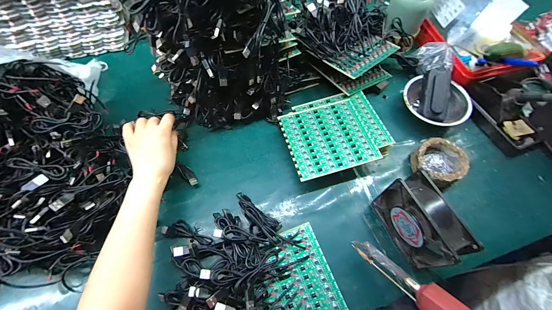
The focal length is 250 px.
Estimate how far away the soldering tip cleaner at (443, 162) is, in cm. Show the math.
Endpoints: (410, 160), (469, 160)
Physical span ≈ 11.1 cm
Span in pixels = 469 - 410 = 59 px
Distance = focal length × physical span / span in pixels = 250 × 11.1 / 59 = 47.0 cm
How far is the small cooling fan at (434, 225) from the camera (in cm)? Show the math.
Endpoints: (394, 180), (457, 263)
Physical span ≈ 15.5 cm
Span in pixels = √((457 - 394)² + (263 - 180)²) = 104 px
Distance = focal length × physical span / span in pixels = 250 × 15.5 / 104 = 37.3 cm
